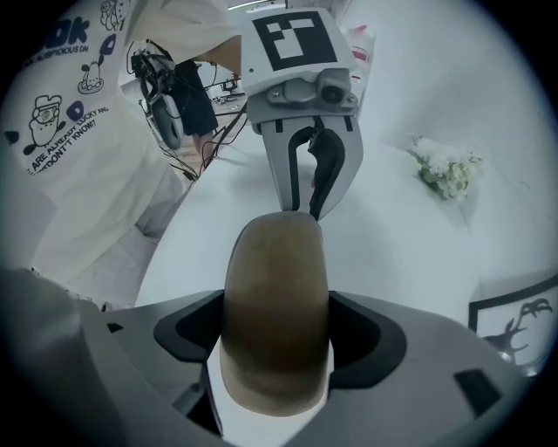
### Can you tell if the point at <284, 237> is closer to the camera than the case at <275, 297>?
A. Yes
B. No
B. No

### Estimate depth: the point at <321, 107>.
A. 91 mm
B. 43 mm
A. 91 mm

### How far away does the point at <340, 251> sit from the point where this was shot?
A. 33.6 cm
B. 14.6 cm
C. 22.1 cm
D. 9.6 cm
B. 14.6 cm

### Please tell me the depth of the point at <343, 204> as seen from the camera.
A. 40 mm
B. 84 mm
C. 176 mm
C. 176 mm

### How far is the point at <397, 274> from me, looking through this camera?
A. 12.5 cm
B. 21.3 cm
A. 12.5 cm

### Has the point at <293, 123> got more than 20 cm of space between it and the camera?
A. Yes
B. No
B. No

